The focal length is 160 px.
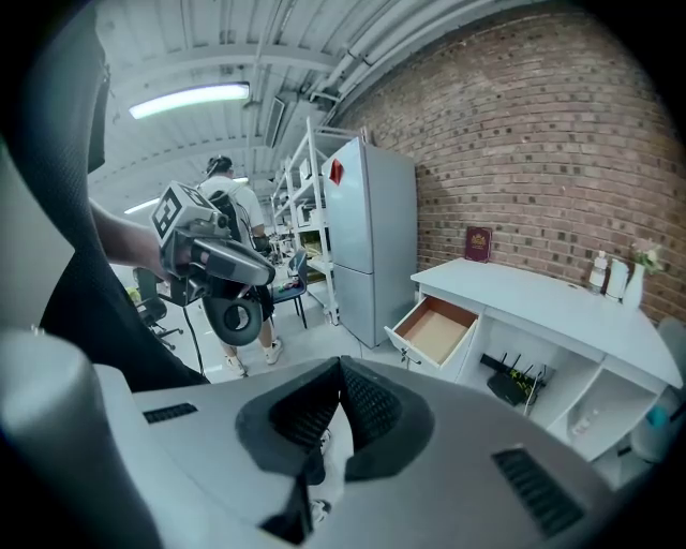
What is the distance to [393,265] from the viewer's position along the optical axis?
1139 millimetres

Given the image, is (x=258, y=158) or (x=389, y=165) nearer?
(x=389, y=165)

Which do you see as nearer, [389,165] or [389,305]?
[389,165]

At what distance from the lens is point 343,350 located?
52.06 inches

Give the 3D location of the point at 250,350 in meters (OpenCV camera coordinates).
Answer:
(-0.882, 0.701, 1.353)

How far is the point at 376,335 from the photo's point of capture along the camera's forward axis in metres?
1.230

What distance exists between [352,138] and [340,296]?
1.513 metres

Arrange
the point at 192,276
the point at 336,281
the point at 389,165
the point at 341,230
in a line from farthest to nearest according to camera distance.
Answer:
1. the point at 336,281
2. the point at 341,230
3. the point at 389,165
4. the point at 192,276

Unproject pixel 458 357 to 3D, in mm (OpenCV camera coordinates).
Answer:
(484, 340, 557)

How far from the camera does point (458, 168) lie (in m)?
0.828

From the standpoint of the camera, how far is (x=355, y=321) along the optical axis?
1.362 m

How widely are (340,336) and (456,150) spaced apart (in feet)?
5.751

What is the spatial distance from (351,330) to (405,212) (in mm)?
1111

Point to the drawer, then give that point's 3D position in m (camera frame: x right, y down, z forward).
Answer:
[437,328], at (0.472, 0.259, 0.722)

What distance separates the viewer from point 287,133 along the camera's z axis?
1.987 metres

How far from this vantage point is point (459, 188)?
87.2 cm

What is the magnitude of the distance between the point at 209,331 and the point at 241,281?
213.4 centimetres

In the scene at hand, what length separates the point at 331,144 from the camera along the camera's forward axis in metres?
1.300
